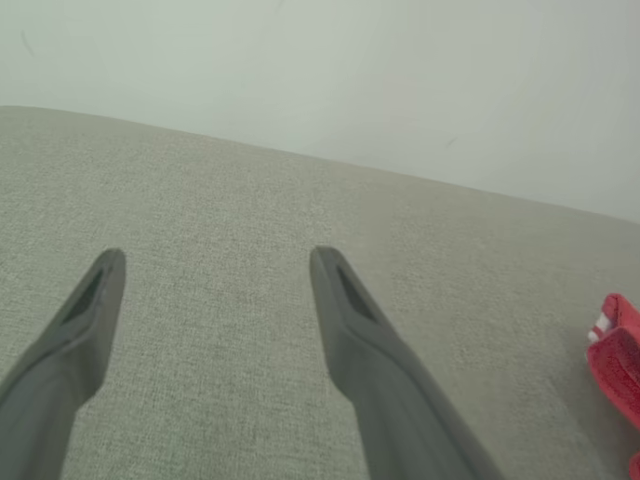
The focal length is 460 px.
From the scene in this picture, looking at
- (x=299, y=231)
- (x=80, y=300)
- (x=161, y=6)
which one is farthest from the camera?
(x=161, y=6)

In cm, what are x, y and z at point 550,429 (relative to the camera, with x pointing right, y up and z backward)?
(10.9, -9.2, -24.0)

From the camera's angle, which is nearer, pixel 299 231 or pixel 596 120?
pixel 299 231

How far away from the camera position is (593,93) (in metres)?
0.658

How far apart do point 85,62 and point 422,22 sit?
0.428 m

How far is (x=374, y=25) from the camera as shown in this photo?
57.6cm

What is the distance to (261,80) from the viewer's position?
0.589m

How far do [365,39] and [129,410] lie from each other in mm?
535

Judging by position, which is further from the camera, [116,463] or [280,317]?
[280,317]

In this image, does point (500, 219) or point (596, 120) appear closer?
point (500, 219)

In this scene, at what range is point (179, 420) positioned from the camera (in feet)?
0.596

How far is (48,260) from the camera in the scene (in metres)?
0.228

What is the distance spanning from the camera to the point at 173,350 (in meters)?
0.206

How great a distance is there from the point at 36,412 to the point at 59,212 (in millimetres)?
244

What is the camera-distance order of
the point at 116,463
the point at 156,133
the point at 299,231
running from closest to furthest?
the point at 116,463 < the point at 299,231 < the point at 156,133

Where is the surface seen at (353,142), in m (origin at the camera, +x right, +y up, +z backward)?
(0.045, 0.135, -0.652)

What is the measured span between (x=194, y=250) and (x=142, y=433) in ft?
0.394

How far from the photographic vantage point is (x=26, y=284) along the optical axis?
0.211 m

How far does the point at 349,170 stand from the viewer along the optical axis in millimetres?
452

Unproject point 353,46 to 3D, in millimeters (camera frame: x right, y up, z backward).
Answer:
(39, 242, -584)

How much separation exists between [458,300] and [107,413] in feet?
0.710

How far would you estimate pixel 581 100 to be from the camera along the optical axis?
0.661 metres

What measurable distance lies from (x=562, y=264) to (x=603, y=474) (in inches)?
7.36
